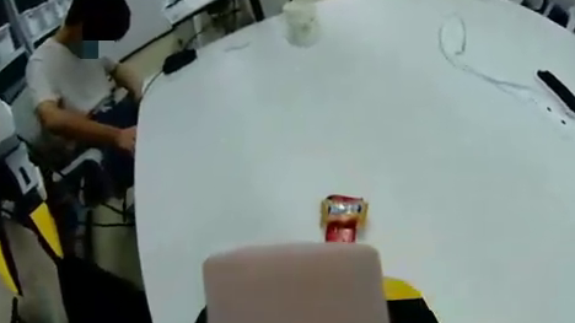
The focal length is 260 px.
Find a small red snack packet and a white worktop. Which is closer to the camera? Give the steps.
Small red snack packet: pixel (342, 215), depth ~ 22.7 cm
White worktop: pixel (413, 95), depth ~ 35.0 cm
Depths: 22.7 < 35.0
Closer: small red snack packet
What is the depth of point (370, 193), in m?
0.262
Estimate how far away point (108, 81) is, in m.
0.841
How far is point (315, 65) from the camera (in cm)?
44.3
